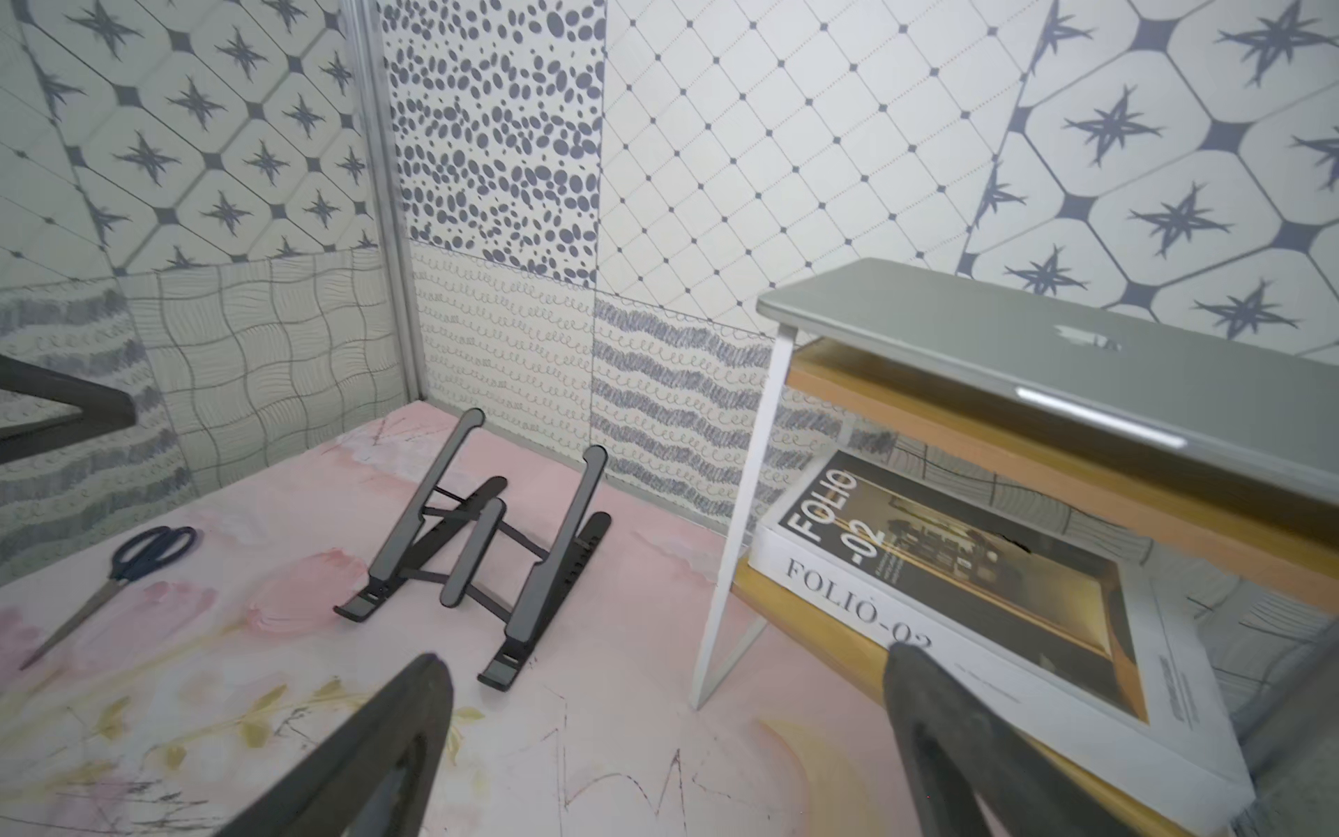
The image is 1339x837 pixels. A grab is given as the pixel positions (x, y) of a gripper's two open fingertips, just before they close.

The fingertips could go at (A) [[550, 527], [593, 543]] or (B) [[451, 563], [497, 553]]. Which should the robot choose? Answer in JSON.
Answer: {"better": "A", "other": "slips"}

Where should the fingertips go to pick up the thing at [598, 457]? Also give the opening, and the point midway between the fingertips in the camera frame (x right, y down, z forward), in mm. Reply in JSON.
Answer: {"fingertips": [[460, 538], [500, 558]], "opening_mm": 55, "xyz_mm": [-201, 143, 515]}

